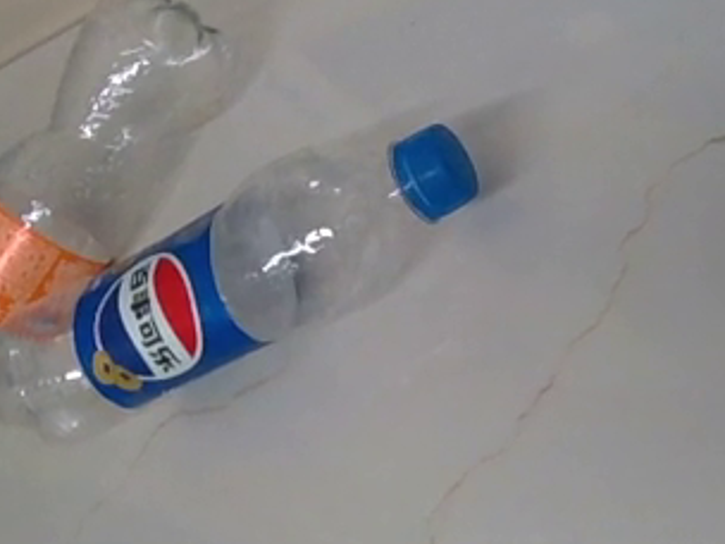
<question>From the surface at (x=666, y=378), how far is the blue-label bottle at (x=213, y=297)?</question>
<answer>0.162 meters</answer>
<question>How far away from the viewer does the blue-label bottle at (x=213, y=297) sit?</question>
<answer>0.344 meters</answer>
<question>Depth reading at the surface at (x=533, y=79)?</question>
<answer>0.357 meters</answer>
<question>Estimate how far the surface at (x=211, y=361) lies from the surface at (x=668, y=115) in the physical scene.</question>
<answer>0.189 meters</answer>
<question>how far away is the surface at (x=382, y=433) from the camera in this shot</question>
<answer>0.333 meters</answer>
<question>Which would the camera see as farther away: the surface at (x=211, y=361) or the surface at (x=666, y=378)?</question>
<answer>The surface at (x=211, y=361)</answer>
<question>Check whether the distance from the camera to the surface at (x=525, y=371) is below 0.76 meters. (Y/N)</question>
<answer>Y</answer>
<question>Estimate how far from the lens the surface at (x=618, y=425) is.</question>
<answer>0.276 meters</answer>
